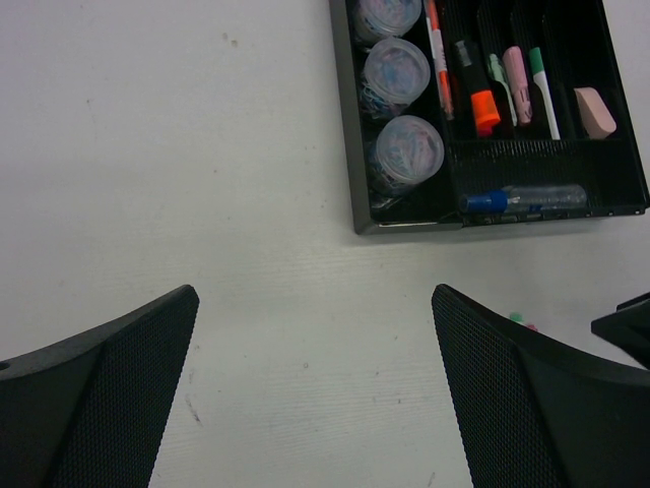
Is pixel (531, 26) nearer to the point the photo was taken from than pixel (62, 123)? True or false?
False
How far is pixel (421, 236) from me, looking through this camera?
389 mm
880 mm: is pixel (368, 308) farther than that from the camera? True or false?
False
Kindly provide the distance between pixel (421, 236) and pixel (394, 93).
136 mm
